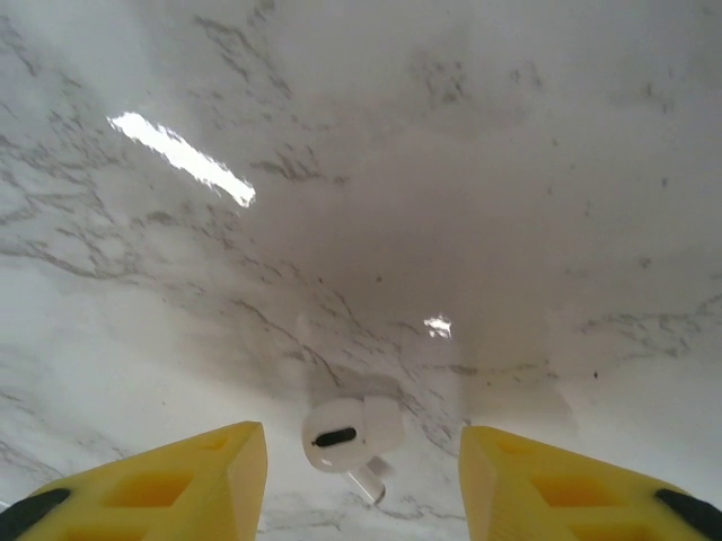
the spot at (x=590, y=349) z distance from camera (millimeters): 91
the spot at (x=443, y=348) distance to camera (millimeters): 94
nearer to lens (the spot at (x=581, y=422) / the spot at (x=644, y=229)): spot at (x=644, y=229)
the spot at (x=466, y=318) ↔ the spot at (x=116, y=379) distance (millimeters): 83
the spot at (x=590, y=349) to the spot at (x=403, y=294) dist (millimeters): 41
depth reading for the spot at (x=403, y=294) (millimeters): 89
